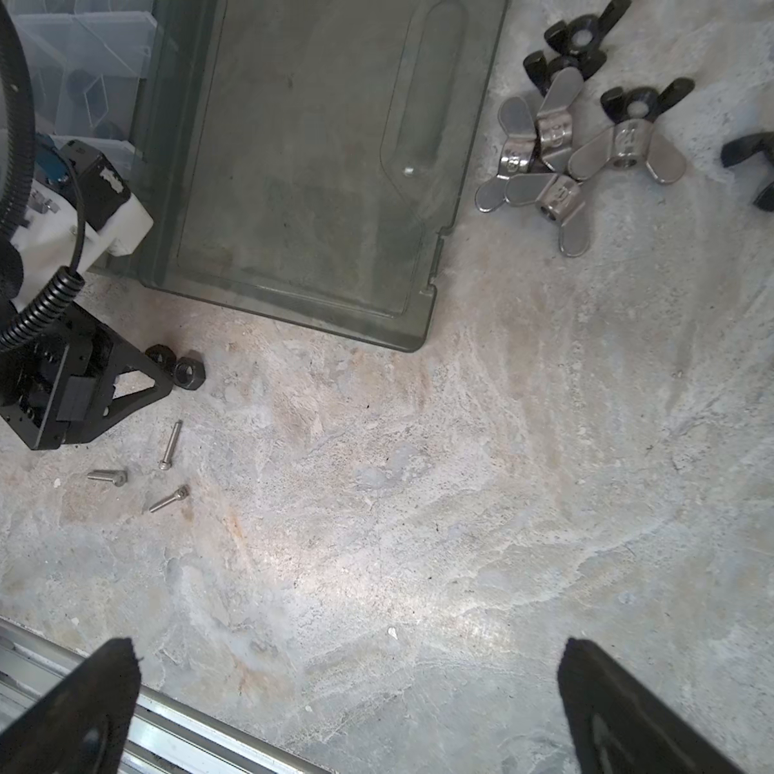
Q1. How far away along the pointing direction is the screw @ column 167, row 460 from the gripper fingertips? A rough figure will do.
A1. about 0.22m

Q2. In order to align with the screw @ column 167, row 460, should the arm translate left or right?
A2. left

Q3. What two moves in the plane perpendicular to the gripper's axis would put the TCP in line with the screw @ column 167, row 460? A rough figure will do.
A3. left 0.14m, down 0.10m

